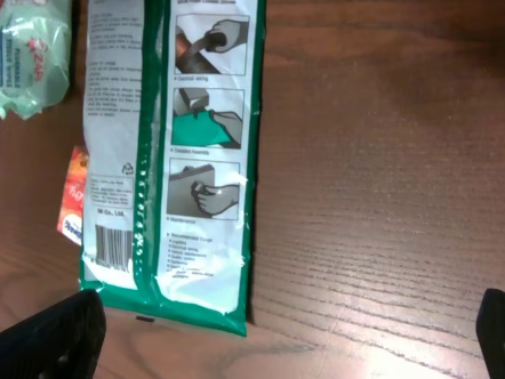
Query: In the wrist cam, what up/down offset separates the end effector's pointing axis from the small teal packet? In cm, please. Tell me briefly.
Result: Looks like 6.4 cm up.
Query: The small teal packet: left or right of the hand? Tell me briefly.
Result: I'd say left.
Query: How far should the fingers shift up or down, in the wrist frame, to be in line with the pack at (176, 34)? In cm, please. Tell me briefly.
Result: Should be 6.2 cm up.
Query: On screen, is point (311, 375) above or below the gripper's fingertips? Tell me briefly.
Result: In the frame, point (311, 375) is below the gripper's fingertips.
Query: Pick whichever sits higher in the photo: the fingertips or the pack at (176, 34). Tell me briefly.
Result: In the photo, the pack at (176, 34) appears higher than the fingertips.
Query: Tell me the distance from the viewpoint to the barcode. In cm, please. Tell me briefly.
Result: It's 26.6 cm away.
